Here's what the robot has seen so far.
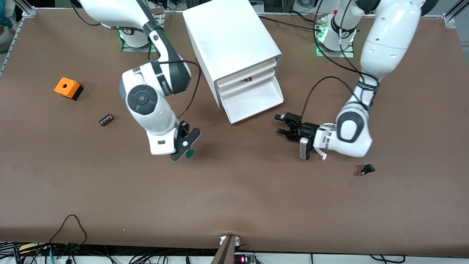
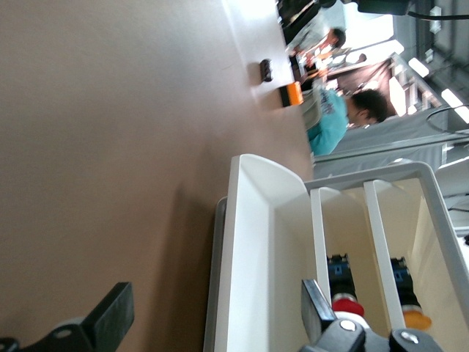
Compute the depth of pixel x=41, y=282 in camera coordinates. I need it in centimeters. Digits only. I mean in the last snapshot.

19.3

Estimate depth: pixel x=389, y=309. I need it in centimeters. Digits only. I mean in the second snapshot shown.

27.6

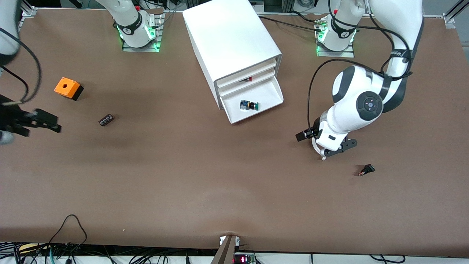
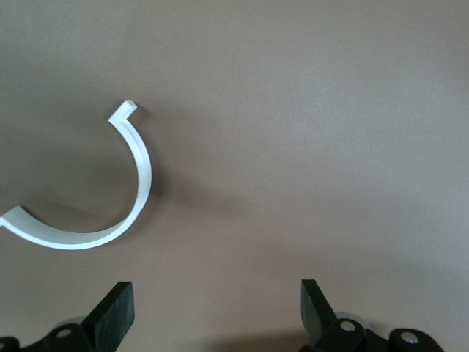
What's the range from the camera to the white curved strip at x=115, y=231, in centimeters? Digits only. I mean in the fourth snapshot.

30.3

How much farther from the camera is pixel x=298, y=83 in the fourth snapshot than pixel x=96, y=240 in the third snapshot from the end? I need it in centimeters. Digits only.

6.0

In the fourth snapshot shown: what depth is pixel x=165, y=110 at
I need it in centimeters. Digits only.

29.3

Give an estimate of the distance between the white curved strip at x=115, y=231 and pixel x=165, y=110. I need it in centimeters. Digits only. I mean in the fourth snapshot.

14.0

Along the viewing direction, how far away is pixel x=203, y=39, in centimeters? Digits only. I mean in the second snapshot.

49.4

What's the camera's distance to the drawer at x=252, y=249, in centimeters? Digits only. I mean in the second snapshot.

33.9

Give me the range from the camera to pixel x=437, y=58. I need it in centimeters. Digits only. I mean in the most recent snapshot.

30.4

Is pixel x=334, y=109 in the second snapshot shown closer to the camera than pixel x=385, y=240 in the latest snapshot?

no

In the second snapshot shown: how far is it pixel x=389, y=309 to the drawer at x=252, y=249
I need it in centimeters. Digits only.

15.2

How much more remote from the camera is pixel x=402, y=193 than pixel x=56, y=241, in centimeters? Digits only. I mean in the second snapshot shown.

16.6

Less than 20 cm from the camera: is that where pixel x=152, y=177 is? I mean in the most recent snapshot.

no

